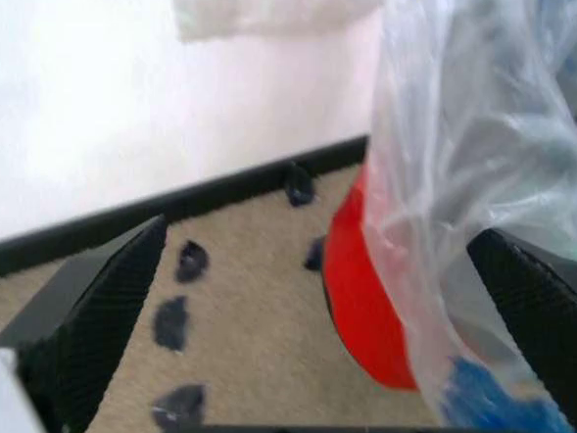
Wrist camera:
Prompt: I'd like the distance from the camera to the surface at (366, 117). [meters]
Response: ~0.574m

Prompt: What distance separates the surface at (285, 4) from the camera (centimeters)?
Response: ~40.4cm

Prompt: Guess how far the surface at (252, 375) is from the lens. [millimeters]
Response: ~415mm

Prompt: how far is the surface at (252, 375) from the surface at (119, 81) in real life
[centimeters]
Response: ~31.9cm

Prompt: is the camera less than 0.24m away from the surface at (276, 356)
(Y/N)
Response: N

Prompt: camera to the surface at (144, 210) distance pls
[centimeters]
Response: ~49.2cm

